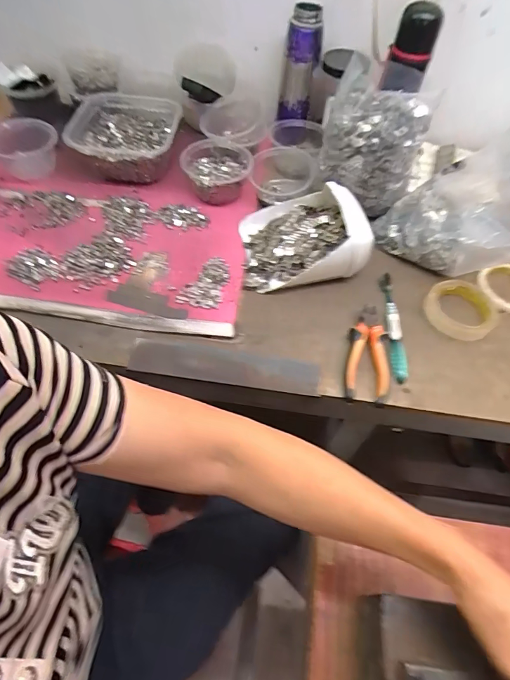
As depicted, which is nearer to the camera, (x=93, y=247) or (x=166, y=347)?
(x=166, y=347)

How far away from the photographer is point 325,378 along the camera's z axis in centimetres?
53.5

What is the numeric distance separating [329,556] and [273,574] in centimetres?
67.7

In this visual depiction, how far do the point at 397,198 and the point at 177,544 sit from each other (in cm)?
63.9

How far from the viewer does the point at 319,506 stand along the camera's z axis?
1.110ft

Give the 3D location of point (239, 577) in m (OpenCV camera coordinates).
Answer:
(-0.021, 0.323, 0.553)

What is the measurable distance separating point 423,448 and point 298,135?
954 millimetres

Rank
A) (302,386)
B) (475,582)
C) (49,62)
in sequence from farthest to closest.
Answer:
1. (49,62)
2. (302,386)
3. (475,582)

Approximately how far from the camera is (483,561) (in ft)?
1.036

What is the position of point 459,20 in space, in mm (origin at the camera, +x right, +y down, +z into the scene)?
(335, -525, 669)

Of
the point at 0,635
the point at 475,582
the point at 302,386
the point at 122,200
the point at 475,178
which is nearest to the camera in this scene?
the point at 0,635

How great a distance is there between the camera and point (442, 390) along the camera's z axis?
1.763 ft

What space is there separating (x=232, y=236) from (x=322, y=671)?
573 mm

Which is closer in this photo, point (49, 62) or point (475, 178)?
point (475, 178)

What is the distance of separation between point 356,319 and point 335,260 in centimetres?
8.8

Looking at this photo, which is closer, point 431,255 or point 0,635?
point 0,635

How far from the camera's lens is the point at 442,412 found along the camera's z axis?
1.711ft

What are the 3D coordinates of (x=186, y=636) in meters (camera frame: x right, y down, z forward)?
(-0.085, 0.367, 0.504)

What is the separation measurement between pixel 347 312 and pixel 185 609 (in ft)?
1.475

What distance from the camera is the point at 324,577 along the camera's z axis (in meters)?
0.444

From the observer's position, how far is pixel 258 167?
74.0cm

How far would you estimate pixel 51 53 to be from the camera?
74.6cm

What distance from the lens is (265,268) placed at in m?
0.613
